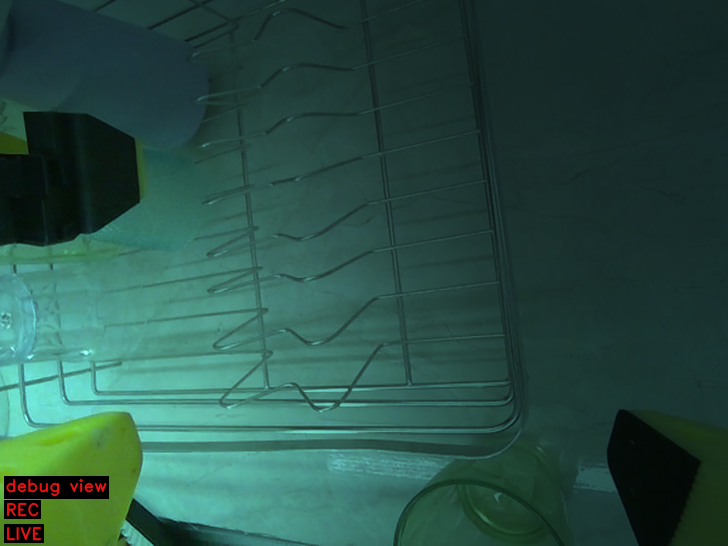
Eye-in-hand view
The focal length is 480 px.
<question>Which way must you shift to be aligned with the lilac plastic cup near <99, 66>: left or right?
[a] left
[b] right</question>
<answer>[a] left</answer>
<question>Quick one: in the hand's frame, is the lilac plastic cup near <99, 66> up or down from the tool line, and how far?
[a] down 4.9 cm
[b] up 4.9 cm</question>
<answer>[b] up 4.9 cm</answer>
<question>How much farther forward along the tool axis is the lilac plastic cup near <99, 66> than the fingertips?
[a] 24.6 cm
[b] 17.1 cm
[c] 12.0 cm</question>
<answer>[a] 24.6 cm</answer>
